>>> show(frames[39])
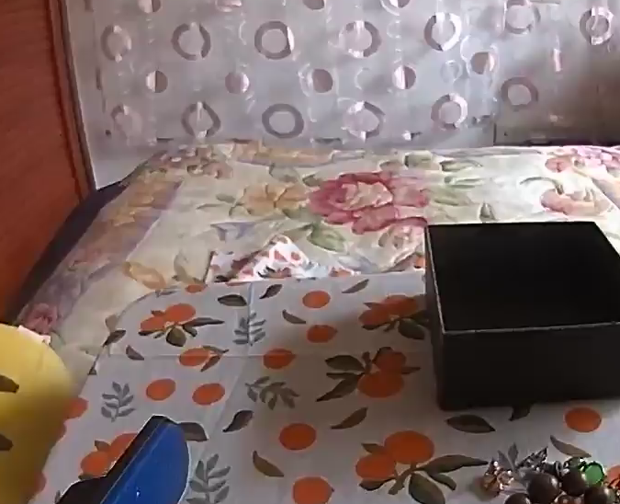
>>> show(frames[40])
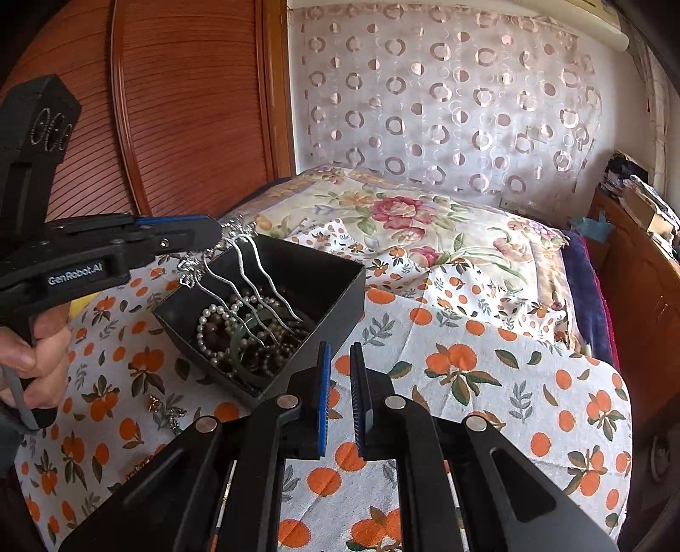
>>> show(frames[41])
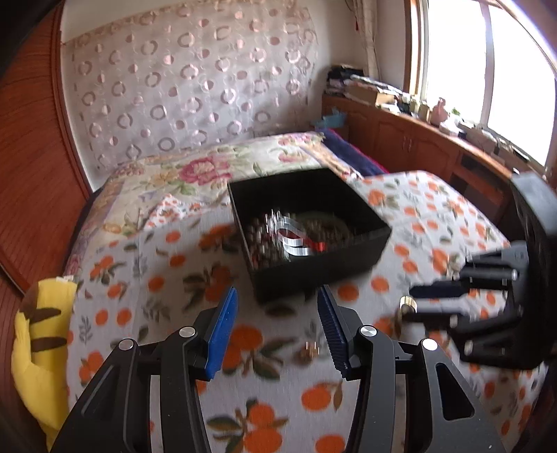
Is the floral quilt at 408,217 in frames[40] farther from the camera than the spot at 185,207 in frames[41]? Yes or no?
Yes
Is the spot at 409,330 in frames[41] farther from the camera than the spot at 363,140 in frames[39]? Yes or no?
No
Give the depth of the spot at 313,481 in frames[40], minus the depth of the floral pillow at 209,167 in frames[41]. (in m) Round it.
-0.9
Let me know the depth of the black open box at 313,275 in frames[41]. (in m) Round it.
0.2
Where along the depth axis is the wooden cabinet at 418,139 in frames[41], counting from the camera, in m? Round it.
1.1
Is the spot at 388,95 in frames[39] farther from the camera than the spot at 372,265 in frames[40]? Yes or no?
Yes
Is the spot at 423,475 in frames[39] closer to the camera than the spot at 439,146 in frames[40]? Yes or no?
Yes
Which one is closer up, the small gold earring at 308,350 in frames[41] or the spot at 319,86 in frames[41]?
small gold earring at 308,350 in frames[41]
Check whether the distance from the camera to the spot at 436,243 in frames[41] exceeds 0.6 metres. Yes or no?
No
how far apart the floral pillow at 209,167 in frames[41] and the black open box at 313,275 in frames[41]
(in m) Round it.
1.0
